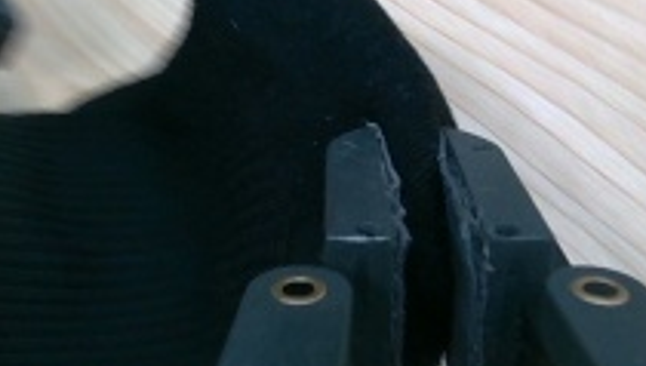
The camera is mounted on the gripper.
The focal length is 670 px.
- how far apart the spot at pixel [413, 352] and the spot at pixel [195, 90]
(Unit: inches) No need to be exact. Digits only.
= 4
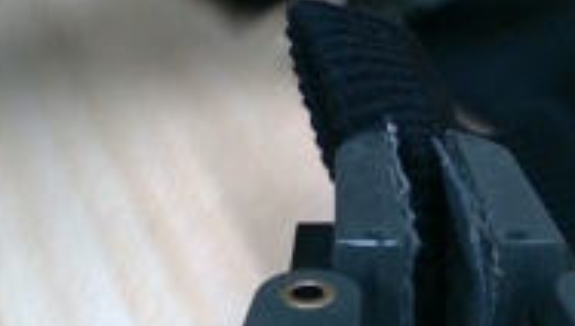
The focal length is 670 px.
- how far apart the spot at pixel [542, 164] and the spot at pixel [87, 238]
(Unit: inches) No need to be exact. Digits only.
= 5
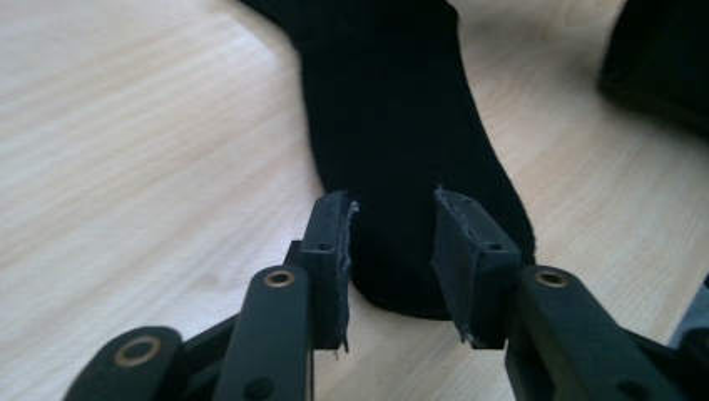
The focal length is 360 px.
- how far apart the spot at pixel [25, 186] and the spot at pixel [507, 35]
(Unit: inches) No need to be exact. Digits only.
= 10
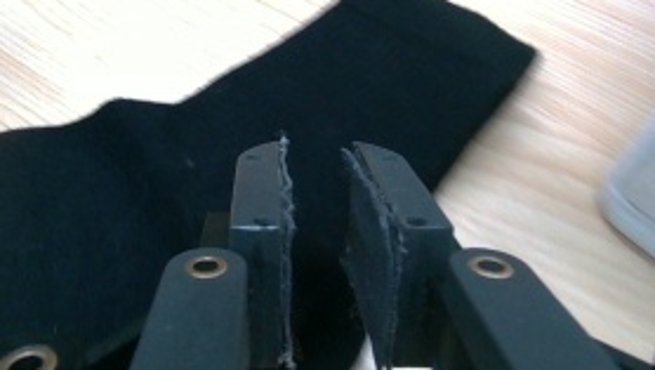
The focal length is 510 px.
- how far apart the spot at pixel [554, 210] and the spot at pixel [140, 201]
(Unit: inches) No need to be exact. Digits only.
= 5
